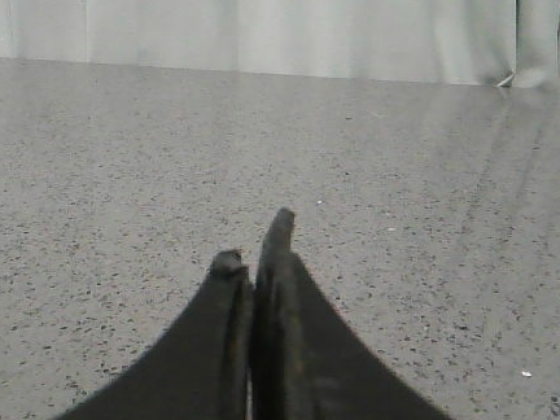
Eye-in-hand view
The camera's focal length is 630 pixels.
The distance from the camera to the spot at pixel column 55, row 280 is 31 cm.
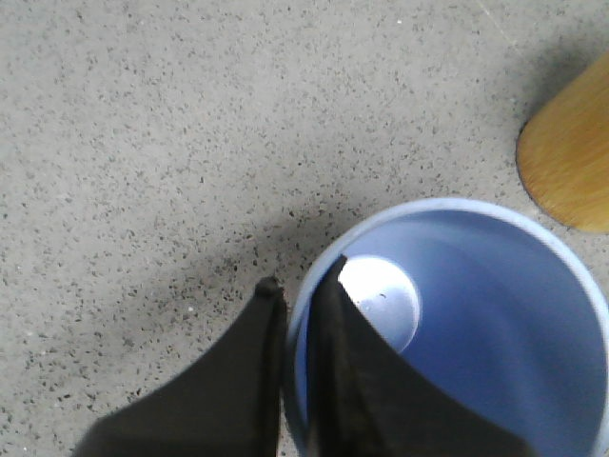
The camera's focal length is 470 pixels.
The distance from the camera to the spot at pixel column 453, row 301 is 17 cm.
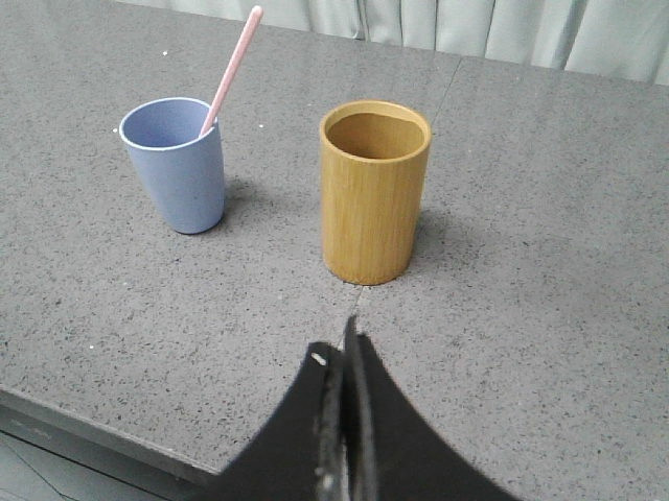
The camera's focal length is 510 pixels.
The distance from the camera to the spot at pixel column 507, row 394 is 37 cm.
